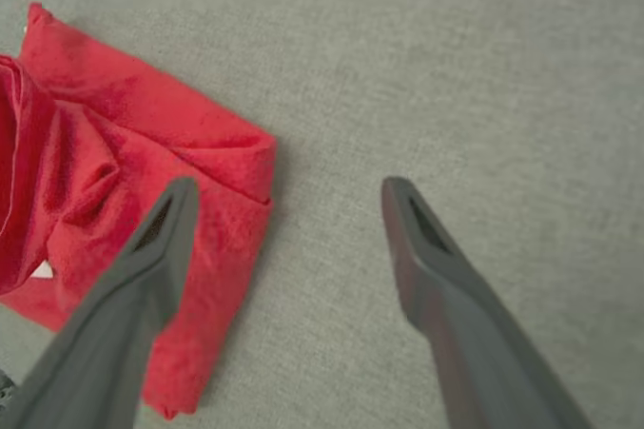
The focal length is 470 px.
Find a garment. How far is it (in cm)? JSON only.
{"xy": [68, 128], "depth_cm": 24.0}
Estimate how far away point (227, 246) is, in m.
0.21
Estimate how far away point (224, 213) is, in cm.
21.2
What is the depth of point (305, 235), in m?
0.22
